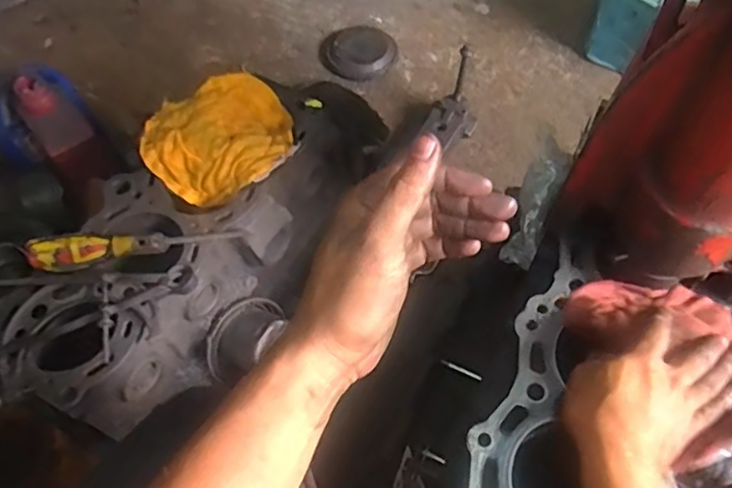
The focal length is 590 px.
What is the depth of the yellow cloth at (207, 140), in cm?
65.6
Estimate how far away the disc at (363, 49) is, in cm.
109.0
